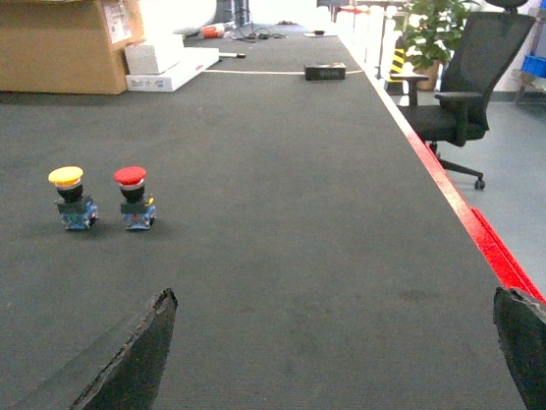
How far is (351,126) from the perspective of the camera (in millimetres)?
909

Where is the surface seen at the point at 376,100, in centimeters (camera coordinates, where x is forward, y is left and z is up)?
(108.9, -28.8, 28.9)

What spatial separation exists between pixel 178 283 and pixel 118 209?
19.9 cm

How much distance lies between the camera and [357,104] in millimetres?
1054

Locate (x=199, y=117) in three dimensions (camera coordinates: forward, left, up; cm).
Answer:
(97.1, 17.5, 21.0)

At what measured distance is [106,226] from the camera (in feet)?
1.760

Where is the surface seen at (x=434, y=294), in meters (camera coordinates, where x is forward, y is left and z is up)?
(0.410, -0.173, -0.096)

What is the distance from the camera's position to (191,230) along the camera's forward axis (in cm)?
52.5

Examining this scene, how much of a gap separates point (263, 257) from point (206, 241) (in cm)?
8.1

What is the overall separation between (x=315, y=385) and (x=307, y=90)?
992mm

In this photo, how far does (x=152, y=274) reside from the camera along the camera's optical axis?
447 millimetres

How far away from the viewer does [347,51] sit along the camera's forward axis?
71.69 inches

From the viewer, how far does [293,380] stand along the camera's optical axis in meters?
0.324

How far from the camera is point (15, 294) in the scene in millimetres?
425

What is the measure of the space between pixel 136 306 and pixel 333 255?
22.7 cm

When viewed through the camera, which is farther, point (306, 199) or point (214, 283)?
point (306, 199)

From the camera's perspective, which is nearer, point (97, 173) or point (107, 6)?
point (97, 173)

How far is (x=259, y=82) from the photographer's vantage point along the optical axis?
1.288 meters

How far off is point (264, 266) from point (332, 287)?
0.083m

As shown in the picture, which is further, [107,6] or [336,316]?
[107,6]

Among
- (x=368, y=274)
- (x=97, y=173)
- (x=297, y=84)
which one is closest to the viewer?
(x=368, y=274)

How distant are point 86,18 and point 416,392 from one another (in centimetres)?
113.8

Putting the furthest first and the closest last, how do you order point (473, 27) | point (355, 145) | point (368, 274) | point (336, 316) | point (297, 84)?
point (473, 27) > point (297, 84) > point (355, 145) > point (368, 274) > point (336, 316)
